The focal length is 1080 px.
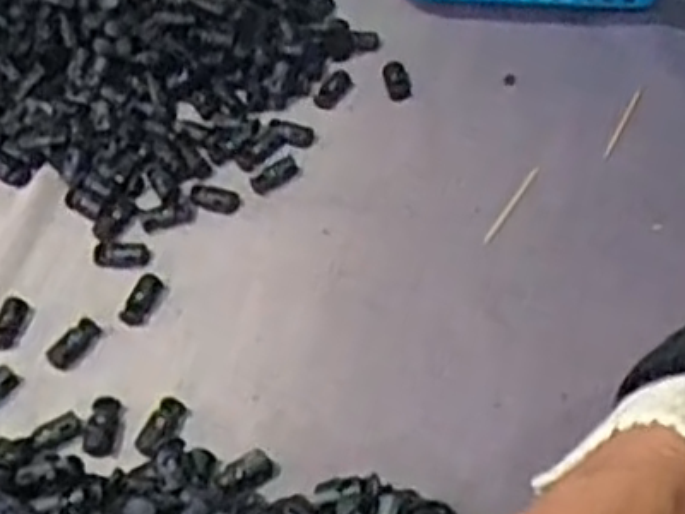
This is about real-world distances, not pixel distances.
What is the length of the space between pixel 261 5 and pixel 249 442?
0.305 m

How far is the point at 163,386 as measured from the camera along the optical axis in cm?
53.3

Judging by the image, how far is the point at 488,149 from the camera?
1.977 ft

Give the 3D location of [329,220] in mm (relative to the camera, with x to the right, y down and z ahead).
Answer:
(-6, -20, 590)

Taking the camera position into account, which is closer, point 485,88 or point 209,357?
point 209,357

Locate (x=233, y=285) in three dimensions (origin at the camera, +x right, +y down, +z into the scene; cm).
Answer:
(-5.5, 1.4, 57.2)

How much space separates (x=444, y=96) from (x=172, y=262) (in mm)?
188

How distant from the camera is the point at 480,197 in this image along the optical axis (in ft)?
1.912

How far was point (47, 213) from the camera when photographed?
62.7 cm

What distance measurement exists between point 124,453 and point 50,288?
11.7 centimetres

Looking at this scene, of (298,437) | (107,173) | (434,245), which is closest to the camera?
(298,437)

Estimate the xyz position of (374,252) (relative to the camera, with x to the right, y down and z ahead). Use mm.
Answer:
(17, -2, 568)

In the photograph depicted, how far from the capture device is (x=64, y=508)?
0.473 m

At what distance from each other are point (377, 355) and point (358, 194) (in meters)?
0.111

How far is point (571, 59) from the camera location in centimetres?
65.0

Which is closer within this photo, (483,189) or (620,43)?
(483,189)

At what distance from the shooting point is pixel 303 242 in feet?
1.919

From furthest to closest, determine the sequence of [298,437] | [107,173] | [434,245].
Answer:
[107,173], [434,245], [298,437]

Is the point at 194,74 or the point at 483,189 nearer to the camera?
the point at 483,189

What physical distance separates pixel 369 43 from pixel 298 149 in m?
0.102

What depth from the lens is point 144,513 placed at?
17.75 inches

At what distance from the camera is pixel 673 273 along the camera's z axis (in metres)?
0.535

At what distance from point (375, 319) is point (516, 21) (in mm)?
254
